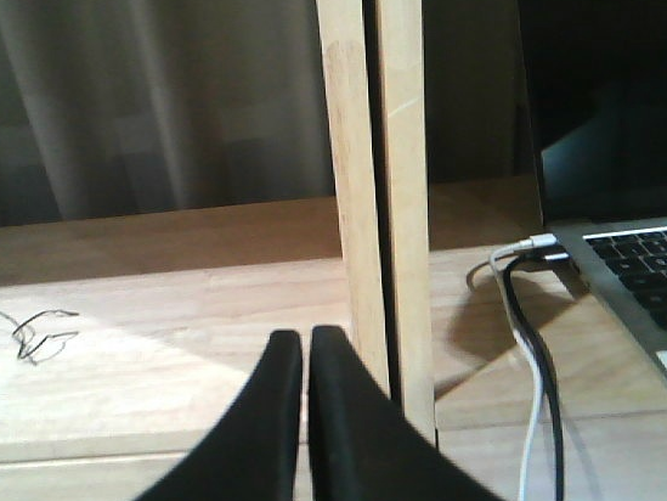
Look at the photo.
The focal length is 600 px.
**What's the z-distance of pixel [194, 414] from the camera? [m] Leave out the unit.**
0.351

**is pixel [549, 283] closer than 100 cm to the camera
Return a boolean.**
true

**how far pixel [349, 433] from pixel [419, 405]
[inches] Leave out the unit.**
11.0

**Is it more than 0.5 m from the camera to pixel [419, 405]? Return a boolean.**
false

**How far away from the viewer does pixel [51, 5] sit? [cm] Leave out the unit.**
57.8

